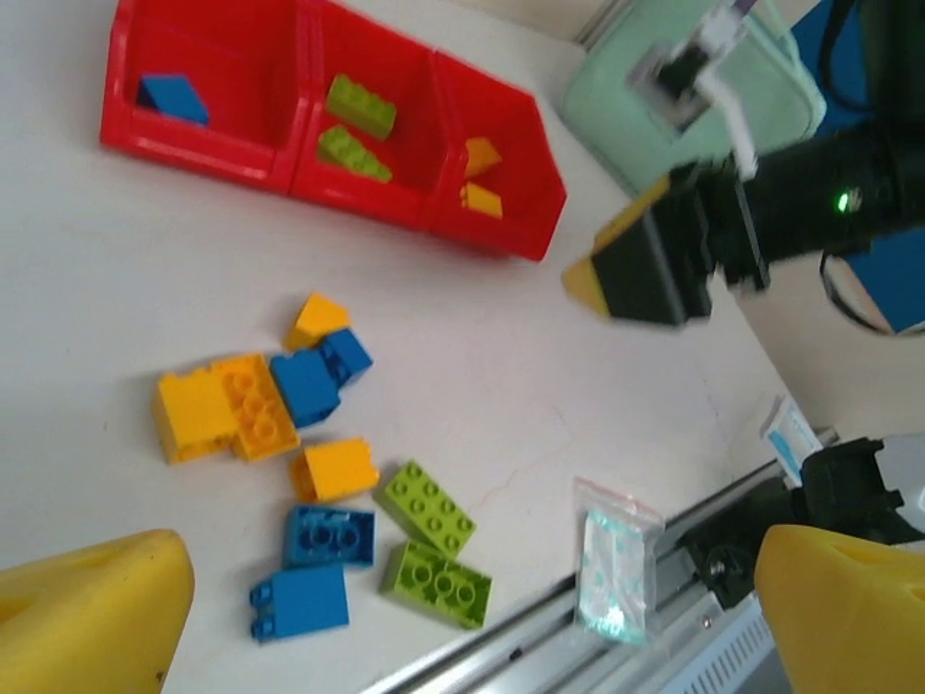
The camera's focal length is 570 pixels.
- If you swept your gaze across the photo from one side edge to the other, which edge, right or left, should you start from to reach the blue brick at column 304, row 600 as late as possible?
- right
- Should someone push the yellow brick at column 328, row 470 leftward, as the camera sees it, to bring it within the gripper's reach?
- no
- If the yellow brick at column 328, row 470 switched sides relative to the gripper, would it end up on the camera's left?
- no
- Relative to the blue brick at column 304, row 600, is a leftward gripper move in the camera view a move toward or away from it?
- toward
